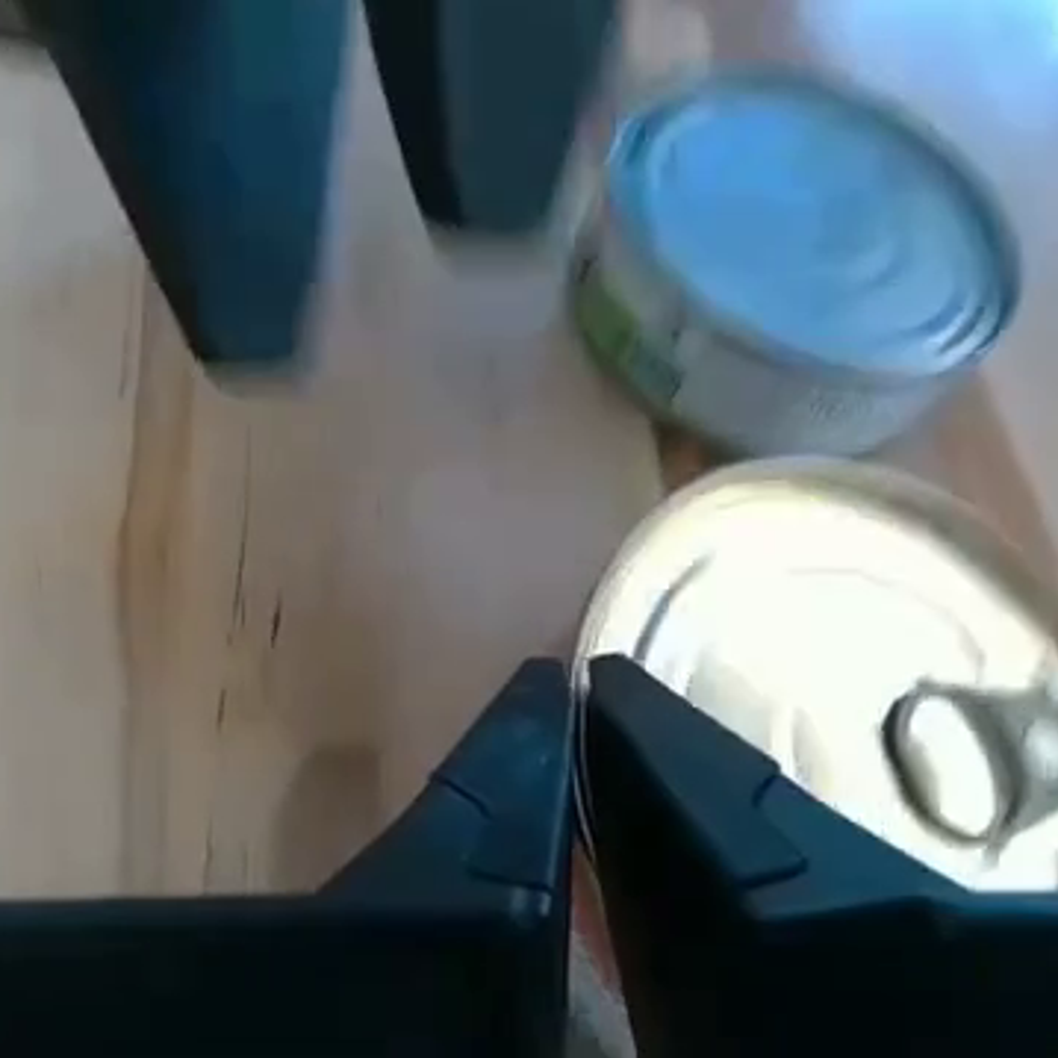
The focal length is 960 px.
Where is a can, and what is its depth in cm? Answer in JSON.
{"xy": [797, 249], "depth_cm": 18.0}
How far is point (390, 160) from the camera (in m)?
0.217
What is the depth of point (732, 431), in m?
0.183
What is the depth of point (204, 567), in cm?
16.0
